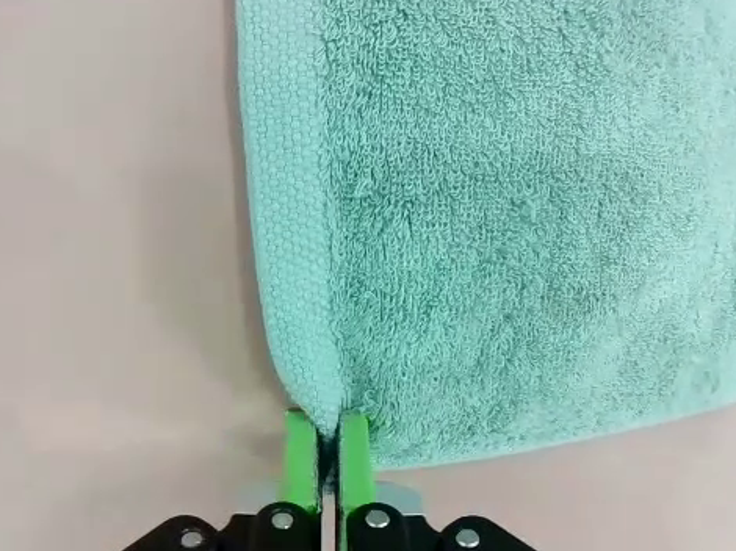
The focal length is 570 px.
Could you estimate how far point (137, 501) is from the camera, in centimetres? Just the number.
14.9

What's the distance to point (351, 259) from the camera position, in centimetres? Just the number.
13.9

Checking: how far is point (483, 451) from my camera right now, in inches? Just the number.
6.5

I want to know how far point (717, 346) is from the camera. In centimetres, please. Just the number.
17.2

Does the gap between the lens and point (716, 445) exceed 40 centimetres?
no

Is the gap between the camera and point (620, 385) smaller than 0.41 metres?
yes

